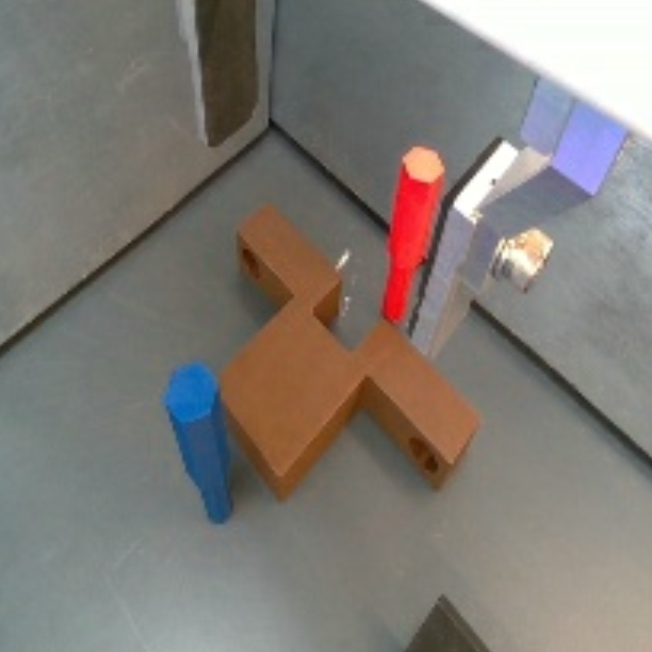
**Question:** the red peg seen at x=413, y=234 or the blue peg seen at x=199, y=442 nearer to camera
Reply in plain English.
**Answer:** When the red peg seen at x=413, y=234 and the blue peg seen at x=199, y=442 are compared by distance to the camera, the closer is the blue peg.

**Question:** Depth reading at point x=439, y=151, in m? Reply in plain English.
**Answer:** The depth of point x=439, y=151 is 0.36 m.

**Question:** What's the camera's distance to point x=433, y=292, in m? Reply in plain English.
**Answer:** The camera is separated from point x=433, y=292 by 0.12 m.

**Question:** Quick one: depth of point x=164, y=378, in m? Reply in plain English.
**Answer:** The depth of point x=164, y=378 is 0.32 m.

